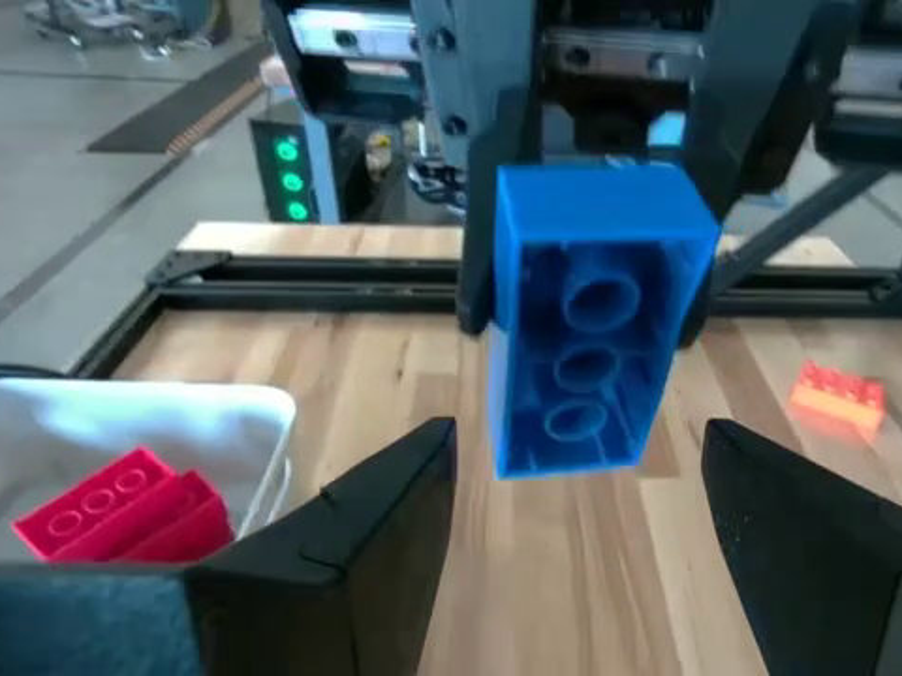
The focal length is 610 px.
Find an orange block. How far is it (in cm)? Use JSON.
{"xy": [840, 395], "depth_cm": 47.8}
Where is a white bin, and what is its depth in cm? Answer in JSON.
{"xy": [27, 432], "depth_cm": 37.2}
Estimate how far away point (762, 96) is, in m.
0.120
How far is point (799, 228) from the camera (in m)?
0.545
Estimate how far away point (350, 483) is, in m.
0.077
